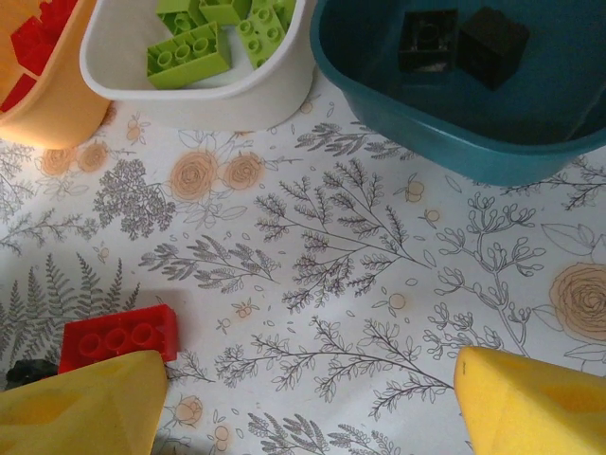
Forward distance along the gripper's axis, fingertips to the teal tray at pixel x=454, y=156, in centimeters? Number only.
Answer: 11.5
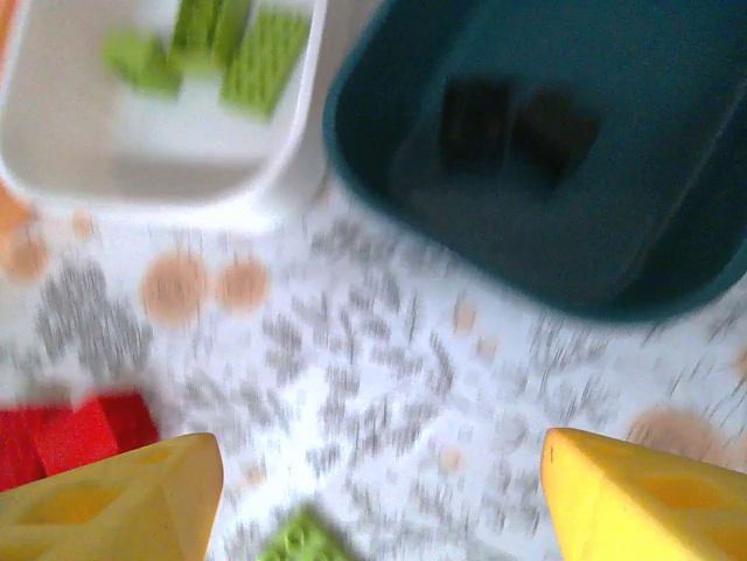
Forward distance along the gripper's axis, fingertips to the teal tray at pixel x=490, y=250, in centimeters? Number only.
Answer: 13.9
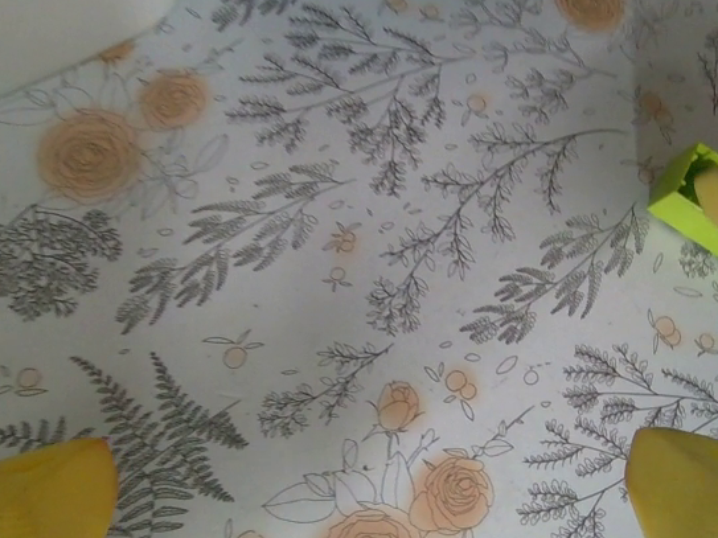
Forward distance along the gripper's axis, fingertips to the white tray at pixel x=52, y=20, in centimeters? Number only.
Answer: 13.7
